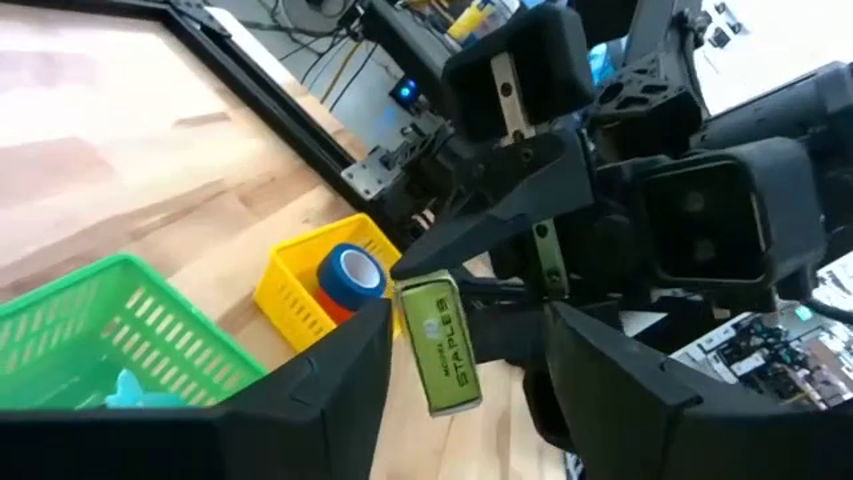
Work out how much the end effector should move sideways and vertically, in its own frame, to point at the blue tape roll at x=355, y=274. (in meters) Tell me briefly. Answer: Move 0.080 m to the left and 0.107 m down.
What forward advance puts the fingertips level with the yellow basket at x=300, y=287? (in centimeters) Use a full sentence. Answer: Counting only the direction the gripper points, the yellow basket at x=300, y=287 is ahead of the jaw tips by 22.0 cm.
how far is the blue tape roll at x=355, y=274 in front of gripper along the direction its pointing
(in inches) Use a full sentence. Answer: Along the gripper's pointing direction, the blue tape roll at x=355, y=274 lies ahead of the fingertips by 10.6 in.
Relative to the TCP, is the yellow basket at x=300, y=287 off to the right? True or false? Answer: false
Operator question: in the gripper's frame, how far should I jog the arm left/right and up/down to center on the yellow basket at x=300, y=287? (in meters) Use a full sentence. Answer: Move the gripper 0.116 m to the left and 0.097 m down.
